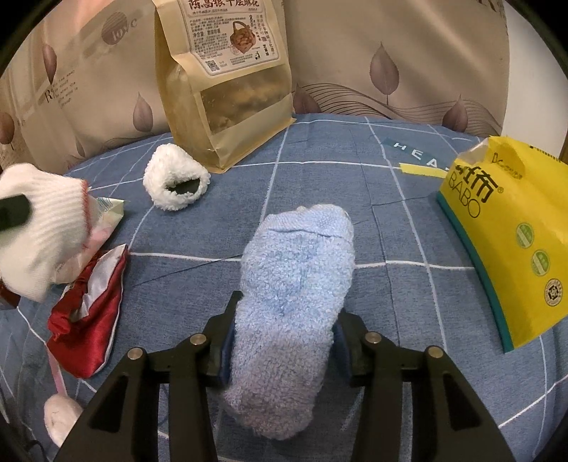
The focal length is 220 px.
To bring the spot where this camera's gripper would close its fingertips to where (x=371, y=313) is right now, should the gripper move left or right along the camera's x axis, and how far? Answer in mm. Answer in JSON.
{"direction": "right", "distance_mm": 51}

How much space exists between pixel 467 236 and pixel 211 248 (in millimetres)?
203

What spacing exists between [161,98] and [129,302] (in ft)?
0.680

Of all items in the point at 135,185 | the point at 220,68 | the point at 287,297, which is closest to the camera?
the point at 287,297

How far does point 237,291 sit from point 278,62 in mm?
291

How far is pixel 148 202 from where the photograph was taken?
0.212 meters

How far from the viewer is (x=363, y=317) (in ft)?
0.376

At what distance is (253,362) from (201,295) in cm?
7.3

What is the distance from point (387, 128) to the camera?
27.0 centimetres

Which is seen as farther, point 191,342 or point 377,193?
point 377,193

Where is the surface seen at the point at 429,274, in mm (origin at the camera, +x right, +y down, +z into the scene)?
(102, 23, 126)

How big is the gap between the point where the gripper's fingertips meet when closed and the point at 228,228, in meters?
0.075

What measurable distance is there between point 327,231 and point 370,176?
129 mm

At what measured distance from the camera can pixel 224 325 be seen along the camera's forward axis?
85 mm

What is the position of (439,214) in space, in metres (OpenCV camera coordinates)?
(0.141, -0.024, 0.159)

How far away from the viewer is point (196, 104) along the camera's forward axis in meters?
0.163

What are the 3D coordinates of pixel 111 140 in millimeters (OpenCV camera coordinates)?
(-406, -237, 358)

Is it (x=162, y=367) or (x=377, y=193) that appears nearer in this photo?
(x=162, y=367)

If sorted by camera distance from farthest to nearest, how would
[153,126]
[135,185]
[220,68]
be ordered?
[153,126] → [135,185] → [220,68]

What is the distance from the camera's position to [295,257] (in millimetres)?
97

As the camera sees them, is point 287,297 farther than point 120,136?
No

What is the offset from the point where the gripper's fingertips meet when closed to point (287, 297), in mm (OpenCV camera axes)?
(1, -13, -39)

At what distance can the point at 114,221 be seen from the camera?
6.94 inches

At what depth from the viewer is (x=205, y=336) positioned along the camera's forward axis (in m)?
0.078

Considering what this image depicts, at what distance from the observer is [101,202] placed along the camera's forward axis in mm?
163

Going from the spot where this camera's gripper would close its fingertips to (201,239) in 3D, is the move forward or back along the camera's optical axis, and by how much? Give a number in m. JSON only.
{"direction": "forward", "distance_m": 0.035}

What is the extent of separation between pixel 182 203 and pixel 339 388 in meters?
0.189
